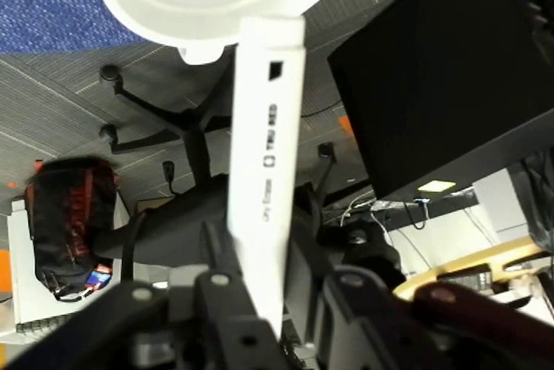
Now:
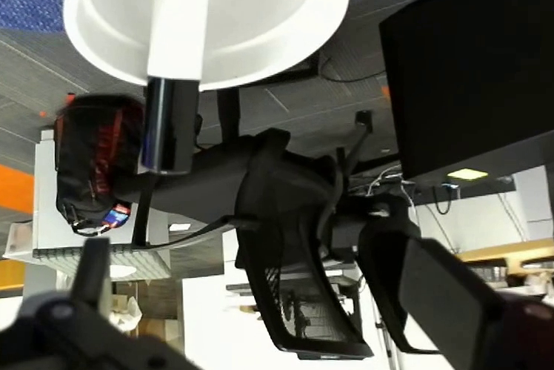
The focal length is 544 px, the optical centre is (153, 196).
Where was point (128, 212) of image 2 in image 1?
[110, 271]
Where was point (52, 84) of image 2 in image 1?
[19, 153]
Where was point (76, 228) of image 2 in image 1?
[59, 295]
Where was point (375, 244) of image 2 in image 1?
hidden
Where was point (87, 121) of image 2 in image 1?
[57, 185]
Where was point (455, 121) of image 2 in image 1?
[416, 137]
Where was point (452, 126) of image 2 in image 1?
[414, 142]
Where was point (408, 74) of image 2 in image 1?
[363, 99]
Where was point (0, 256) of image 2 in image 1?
out of view
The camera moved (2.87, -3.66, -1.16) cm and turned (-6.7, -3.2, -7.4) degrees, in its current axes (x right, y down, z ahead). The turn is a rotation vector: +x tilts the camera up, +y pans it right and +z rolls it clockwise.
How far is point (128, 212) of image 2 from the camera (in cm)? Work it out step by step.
In image 1: (110, 271)
Lens distortion: small
With the camera's turn undone = (110, 271) rotated by (6.7, 3.2, 7.4) degrees = (136, 203)
Shift in y = 203 - 212 = -9 px, too small to triangulate
Depth by eye ≈ 216.1 cm
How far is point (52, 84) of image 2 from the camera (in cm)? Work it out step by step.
In image 1: (19, 153)
Lens distortion: small
With the camera's turn undone = (19, 153) rotated by (6.7, 3.2, 7.4) degrees = (59, 74)
Shift in y = 74 - 84 = -10 px
Pixels from centre = 74 - 196 = -122 px
Depth = (focal length * move down - pixels from centre * move ahead) / shift = (544 * (-3.66) - (-122) * (-1.16)) / (-10) = (-1991.04 - 141.52) / (-10) = -2132.56 / (-10) = 213.3 cm
